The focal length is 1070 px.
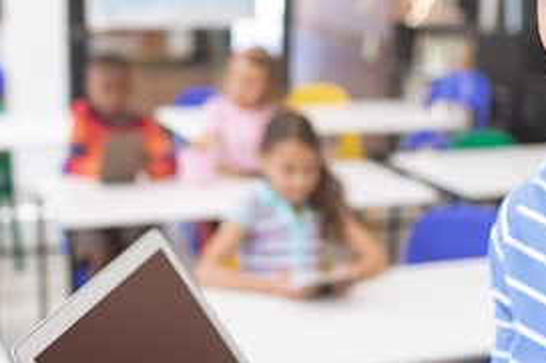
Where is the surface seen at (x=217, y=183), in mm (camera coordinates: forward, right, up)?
(3870, -199, -8)

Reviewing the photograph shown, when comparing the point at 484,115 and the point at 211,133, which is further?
the point at 484,115

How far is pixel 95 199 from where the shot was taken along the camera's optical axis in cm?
359

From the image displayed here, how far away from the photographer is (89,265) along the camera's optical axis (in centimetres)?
401

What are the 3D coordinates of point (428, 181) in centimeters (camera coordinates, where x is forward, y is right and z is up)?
(397, 58, 0)

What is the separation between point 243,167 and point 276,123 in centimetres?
130

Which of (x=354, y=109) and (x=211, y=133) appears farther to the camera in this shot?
(x=354, y=109)

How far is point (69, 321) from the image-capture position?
40.8 inches

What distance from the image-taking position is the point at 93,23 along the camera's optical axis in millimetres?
5551

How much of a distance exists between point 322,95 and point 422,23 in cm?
144

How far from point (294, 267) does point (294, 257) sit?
0.03 m

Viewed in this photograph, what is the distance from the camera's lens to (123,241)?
4112 millimetres

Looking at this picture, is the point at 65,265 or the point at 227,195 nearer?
the point at 227,195

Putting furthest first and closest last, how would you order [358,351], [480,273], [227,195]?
[227,195], [480,273], [358,351]

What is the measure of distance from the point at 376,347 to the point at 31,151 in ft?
11.9

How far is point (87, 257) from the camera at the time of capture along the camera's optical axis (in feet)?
13.1

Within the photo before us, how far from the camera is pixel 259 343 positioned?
86.6 inches

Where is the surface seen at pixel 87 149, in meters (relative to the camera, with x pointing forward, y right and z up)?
(4.26, -0.74, 0.13)

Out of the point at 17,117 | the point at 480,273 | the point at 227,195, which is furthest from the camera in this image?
the point at 17,117

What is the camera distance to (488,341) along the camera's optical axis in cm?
226

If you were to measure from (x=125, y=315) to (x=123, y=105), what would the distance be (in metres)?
3.32

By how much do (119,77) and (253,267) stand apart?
169cm

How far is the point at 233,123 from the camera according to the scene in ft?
14.1
